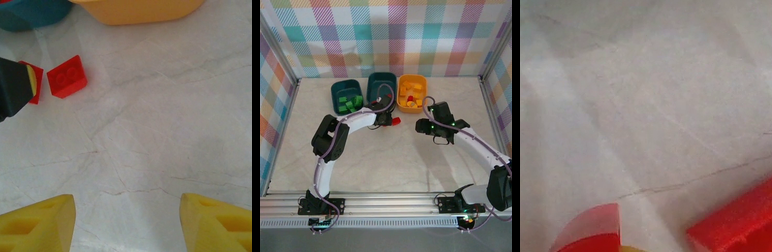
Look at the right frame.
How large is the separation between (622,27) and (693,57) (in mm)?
22

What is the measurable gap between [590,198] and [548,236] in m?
0.016

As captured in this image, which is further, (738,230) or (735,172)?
(735,172)

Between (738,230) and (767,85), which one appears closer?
(738,230)

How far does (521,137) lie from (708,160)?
0.053m

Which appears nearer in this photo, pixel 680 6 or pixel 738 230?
pixel 738 230

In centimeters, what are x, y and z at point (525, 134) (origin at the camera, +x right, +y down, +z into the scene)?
(-3.3, 0.2, 10.9)

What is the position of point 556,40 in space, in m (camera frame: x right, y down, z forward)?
(-0.025, -0.024, 0.112)

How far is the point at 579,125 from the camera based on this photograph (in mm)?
113

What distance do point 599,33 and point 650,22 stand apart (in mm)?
15

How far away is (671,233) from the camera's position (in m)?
0.118

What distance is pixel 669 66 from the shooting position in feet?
0.393

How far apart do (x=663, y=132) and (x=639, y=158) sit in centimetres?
1.0

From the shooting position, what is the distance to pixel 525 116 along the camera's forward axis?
10.9cm

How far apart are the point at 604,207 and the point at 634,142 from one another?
0.066ft

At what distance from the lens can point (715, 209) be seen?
12.2 centimetres

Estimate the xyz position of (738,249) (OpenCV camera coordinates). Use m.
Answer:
(0.020, 0.028, 0.098)

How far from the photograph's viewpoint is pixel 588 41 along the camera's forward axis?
114 mm

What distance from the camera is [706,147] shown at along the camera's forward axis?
0.399 ft

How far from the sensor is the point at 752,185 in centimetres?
12.5

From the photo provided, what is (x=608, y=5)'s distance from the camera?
11.6 centimetres
